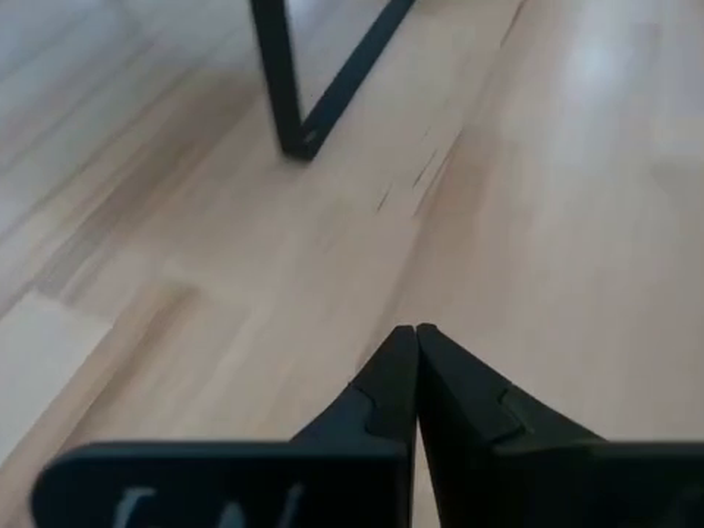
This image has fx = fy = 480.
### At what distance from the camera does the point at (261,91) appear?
approximately 27.0 centimetres

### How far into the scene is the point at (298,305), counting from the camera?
approximately 19.0 centimetres

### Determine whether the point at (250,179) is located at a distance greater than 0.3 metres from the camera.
nope

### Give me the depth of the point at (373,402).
approximately 6.8 centimetres

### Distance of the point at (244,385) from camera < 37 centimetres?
yep

